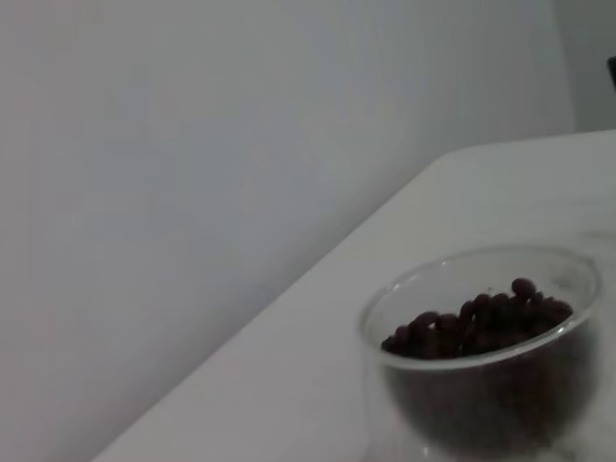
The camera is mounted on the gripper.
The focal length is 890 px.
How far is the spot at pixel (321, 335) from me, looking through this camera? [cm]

Somewhere near 49.5 cm.

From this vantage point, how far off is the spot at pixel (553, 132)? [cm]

It's about 95.1 cm away.

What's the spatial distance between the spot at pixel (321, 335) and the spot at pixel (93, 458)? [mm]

Around 134 mm.

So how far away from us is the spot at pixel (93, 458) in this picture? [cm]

The camera is 47.2 cm from the spot at pixel (93, 458).

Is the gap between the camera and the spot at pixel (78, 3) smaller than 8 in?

no

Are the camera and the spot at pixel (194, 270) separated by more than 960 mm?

no

